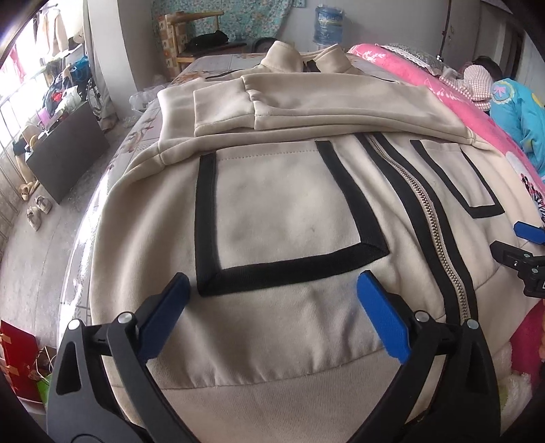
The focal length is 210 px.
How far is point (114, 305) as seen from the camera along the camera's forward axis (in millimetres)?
94

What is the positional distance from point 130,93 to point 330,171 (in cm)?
175.5

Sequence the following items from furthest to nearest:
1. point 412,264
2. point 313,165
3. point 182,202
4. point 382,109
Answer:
point 382,109, point 313,165, point 182,202, point 412,264

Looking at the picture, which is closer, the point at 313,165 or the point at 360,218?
the point at 360,218

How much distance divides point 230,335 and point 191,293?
0.102 feet

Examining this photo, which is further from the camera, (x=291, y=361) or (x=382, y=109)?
(x=382, y=109)

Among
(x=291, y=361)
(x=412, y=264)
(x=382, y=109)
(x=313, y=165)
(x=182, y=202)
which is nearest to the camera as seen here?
(x=291, y=361)

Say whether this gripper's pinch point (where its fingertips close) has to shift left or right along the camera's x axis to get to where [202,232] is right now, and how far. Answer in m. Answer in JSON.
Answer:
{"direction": "left", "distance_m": 0.045}

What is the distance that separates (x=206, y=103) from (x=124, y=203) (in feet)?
0.475

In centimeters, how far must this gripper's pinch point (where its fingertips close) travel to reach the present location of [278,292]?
2.5

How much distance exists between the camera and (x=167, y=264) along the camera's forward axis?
0.112 m

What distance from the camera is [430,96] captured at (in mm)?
272

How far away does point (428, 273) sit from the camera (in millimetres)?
103

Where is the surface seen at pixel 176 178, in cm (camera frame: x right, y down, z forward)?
(-7.7, -3.1, 15.0)

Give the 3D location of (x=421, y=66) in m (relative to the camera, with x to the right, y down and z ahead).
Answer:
(0.540, -0.549, 0.465)

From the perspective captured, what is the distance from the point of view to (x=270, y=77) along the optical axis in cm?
24.5

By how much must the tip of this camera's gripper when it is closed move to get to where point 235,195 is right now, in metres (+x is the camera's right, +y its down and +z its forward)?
(-0.026, -0.050, 0.012)

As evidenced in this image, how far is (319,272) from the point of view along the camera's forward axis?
0.112m

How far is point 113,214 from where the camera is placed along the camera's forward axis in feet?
0.398

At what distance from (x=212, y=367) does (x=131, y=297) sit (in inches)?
2.34

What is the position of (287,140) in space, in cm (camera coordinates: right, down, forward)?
(1.2, -7.1, 18.3)

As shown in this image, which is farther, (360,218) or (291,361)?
(360,218)

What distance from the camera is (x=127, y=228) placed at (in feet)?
0.405

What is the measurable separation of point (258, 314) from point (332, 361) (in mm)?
47

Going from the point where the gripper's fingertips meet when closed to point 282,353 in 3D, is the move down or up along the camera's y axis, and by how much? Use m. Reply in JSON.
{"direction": "down", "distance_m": 0.034}

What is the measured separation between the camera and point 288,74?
10.09 inches
